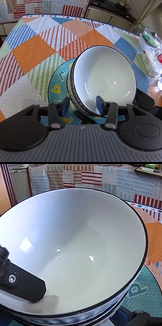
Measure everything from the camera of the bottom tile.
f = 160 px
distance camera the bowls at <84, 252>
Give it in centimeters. 13.9 cm
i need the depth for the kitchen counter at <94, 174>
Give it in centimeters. 119.5 cm
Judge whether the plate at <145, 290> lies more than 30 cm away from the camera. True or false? false
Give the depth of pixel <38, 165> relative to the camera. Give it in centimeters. 145.5 cm
